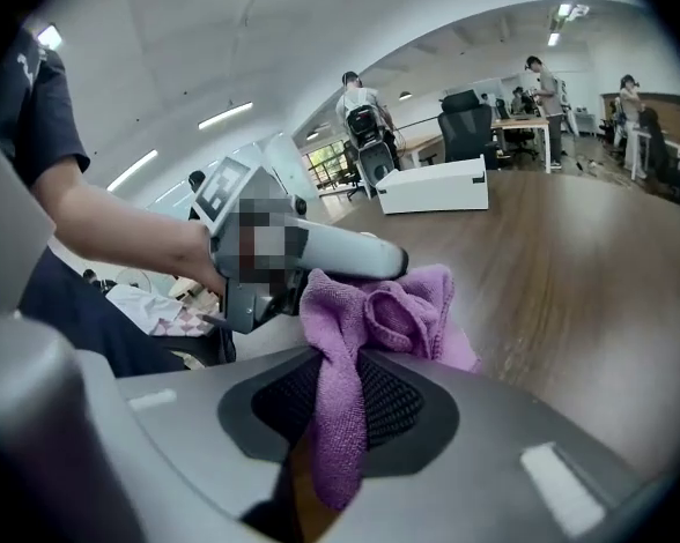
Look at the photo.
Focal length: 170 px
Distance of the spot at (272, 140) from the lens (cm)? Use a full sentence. The z-distance from the camera to the spot at (272, 140) is 416.0 centimeters.
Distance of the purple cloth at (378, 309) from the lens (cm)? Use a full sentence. The z-distance from the camera to the purple cloth at (378, 309) is 10.9 centimeters.
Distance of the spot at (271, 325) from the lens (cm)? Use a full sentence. The z-distance from the camera to the spot at (271, 325) is 28.6 centimeters.
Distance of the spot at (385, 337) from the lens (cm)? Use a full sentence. The z-distance from the camera to the spot at (385, 337) is 10.4 centimeters.
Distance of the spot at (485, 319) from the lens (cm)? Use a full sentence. The z-distance from the camera to the spot at (485, 319) is 14.8 centimeters.
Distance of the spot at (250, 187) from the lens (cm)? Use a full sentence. The z-distance from the camera to the spot at (250, 187) is 11.5 centimeters.
